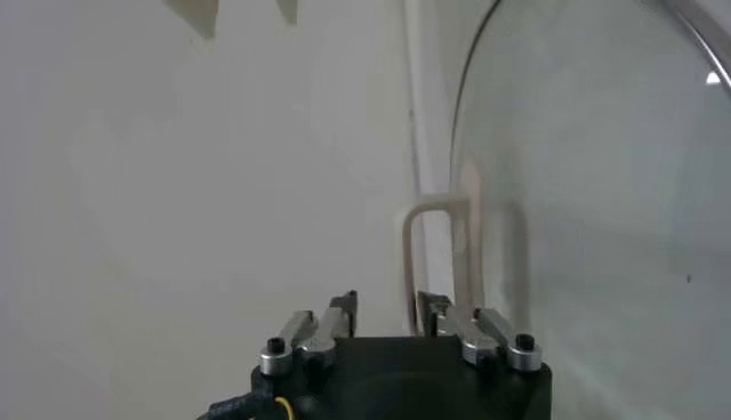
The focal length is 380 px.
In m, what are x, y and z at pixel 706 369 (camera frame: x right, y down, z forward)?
(0.088, 0.041, 0.098)

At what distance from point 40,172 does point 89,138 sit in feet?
0.30

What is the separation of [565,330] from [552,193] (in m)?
0.06

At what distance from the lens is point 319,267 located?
1.879 ft

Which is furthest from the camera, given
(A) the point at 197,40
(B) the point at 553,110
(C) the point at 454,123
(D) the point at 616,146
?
(A) the point at 197,40

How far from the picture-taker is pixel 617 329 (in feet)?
0.43

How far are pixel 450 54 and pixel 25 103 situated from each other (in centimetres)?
61.2

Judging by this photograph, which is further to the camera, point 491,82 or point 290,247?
point 290,247

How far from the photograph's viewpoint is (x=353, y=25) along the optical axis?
545mm

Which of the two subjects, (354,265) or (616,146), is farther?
(354,265)

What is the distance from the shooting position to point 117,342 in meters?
0.58

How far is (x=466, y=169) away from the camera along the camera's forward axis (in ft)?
0.95

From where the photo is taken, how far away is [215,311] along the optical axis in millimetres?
576

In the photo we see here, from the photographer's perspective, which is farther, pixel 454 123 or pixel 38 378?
pixel 38 378

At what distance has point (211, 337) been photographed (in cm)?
57.9

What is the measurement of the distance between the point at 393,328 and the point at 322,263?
149 millimetres

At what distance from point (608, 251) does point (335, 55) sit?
0.50 meters

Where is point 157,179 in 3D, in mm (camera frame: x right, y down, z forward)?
(-316, -50, 556)

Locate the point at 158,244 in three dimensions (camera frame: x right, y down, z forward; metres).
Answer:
(-0.319, 0.047, 0.564)

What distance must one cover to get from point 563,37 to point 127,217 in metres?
0.61

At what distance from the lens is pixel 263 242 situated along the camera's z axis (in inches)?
22.37

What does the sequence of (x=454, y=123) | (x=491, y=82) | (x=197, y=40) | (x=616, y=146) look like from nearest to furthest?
(x=616, y=146) → (x=491, y=82) → (x=454, y=123) → (x=197, y=40)

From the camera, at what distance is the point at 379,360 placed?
0.16 metres
